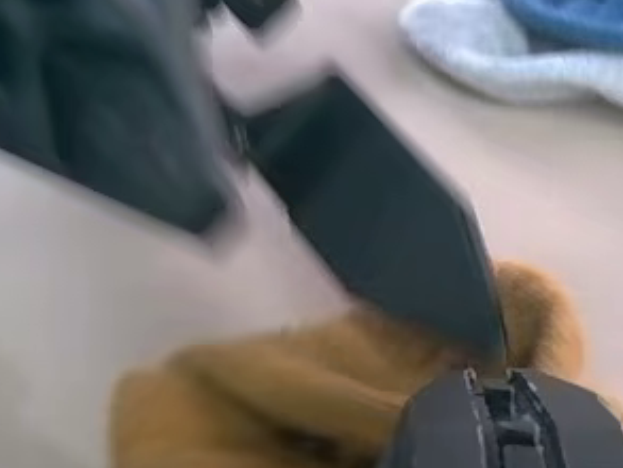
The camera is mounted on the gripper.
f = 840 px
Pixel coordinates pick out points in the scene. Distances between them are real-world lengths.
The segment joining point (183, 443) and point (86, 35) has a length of 67 mm.
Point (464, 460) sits 69 mm from the camera.
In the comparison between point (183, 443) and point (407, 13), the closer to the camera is point (183, 443).
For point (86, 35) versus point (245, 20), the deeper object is point (245, 20).
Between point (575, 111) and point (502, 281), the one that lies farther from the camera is point (575, 111).
